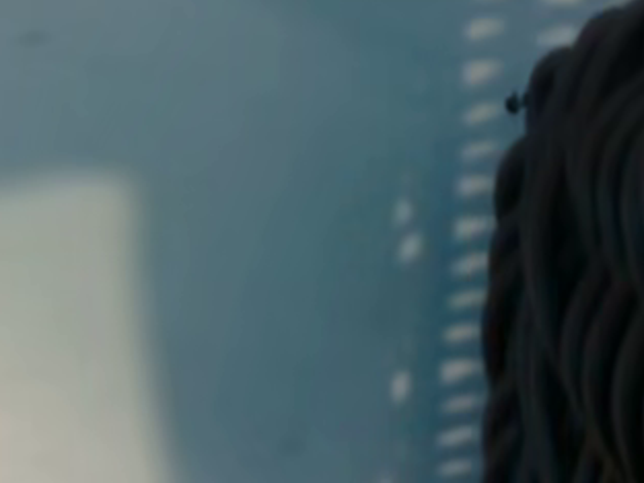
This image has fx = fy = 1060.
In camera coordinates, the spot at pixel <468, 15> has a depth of 17.8 centimeters.
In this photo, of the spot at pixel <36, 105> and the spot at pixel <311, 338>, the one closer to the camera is the spot at pixel <36, 105>.
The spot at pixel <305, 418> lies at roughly 19.3 centimeters from the camera.
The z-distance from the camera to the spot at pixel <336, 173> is 17.8 centimeters.
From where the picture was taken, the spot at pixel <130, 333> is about 17.4 centimeters away.
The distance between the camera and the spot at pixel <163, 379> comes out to 17.9 centimeters.
